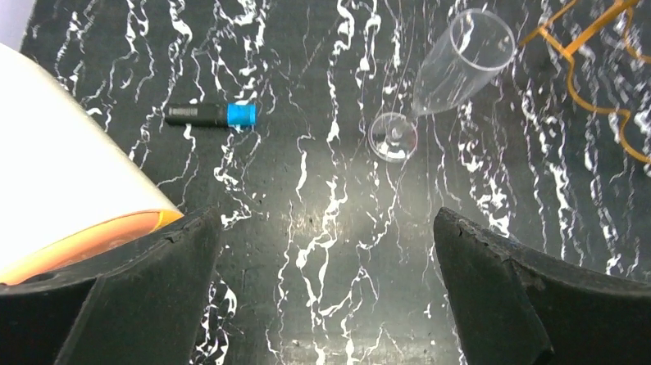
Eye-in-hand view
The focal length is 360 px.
Does the right side of the frame lie nearer to the tall flute than the left side does? Yes.
If a scanner moves across this frame right to left, which of the blue cap at (242, 115) or the tall flute gets scanned earlier? The tall flute.
Is `depth(the tall flute) - depth(the blue cap at (242, 115))` negative or positive? Negative.
